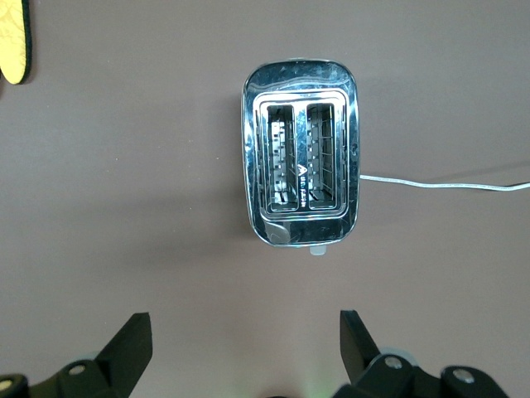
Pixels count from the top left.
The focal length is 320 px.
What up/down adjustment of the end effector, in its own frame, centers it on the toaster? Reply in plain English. The up/down offset of the toaster from the tool axis, in the gripper's frame, is 9.4 centimeters up.
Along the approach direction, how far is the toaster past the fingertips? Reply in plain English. The along-axis distance from the fingertips to the toaster works out to 27.3 centimeters.
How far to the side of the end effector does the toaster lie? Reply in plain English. The sideways correction needed to align the end effector with the toaster is 5.7 centimeters to the right.
